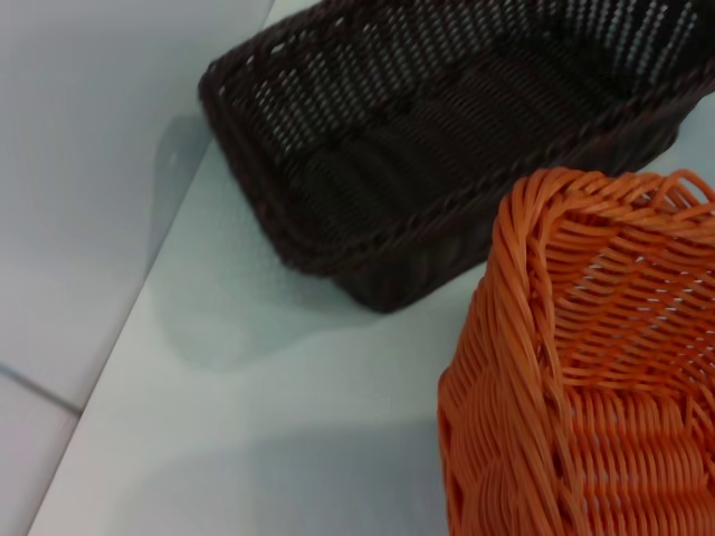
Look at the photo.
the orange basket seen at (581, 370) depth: 0.366 m.
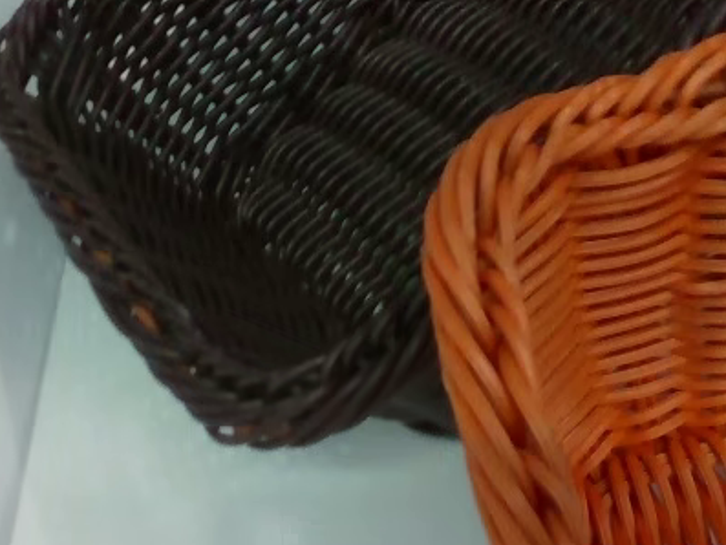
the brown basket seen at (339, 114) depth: 0.374 m.
